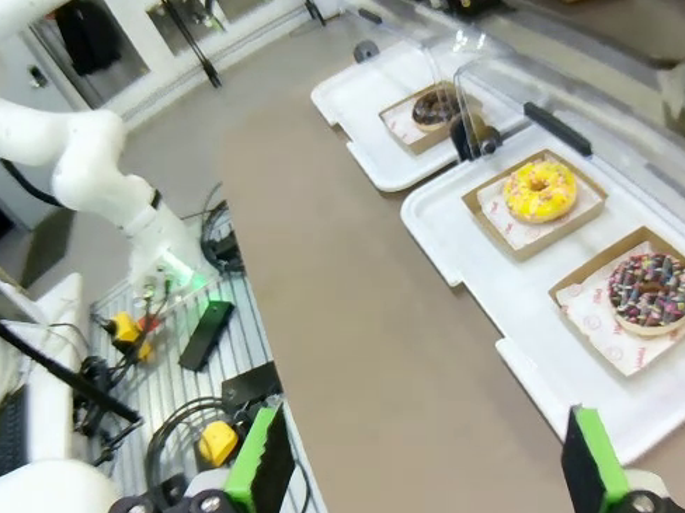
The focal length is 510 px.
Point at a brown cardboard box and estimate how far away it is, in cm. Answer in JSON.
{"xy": [469, 199], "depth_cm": 65.7}
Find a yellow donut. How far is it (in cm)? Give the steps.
Location: (541, 189)
Endpoints: (504, 192), (576, 192)
Size in pixels = 576 - 504 = 72 px
Real size ≈ 9.2 cm
Depth = focal length * real size / size in pixels = 510 * 9.2 / 72 = 65.2 cm
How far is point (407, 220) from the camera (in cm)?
67.4
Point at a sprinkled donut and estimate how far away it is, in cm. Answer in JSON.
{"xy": [650, 286], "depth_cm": 47.4}
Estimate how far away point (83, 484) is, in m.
0.341
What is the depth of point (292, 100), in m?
1.099
